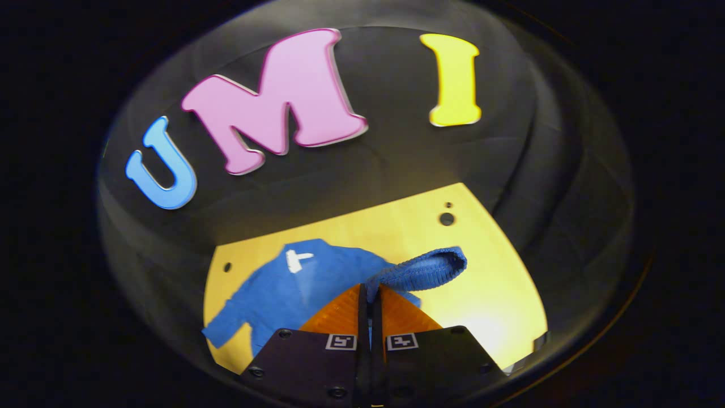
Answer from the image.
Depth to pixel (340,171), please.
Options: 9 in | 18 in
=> 18 in
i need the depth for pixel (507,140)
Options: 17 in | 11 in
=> 17 in
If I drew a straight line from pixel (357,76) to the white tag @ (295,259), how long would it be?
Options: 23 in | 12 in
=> 23 in
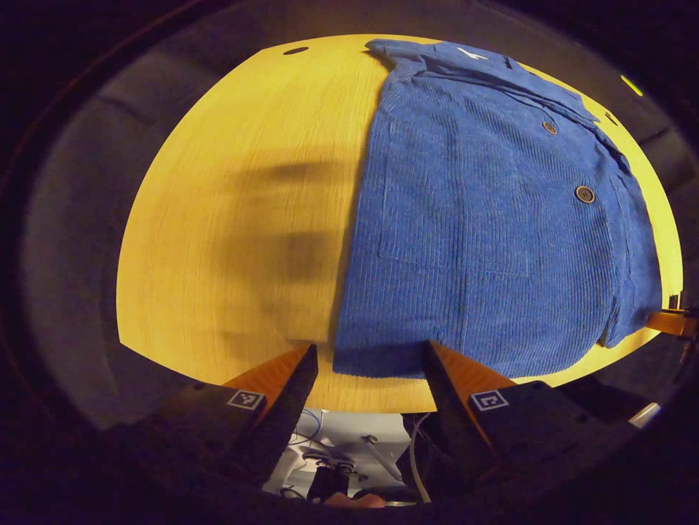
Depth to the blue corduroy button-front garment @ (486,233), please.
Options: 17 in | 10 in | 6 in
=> 6 in
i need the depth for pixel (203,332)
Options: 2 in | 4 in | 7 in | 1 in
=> 7 in
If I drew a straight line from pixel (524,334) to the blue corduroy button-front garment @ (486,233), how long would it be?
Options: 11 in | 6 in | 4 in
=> 4 in
